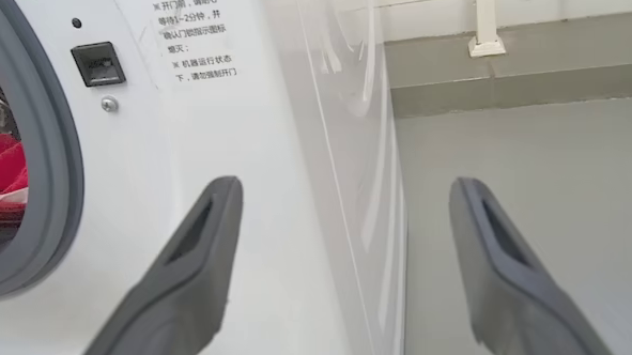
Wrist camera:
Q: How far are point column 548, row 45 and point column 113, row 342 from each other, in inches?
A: Roughly 41.7 inches.
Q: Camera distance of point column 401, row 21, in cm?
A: Roughly 102.7 centimeters.
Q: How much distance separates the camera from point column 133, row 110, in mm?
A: Roughly 265 millimeters.
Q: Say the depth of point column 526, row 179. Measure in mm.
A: Roughly 803 millimeters.
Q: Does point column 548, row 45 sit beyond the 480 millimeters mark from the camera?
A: Yes.
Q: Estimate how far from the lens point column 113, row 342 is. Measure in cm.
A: Roughly 6.9 centimeters.
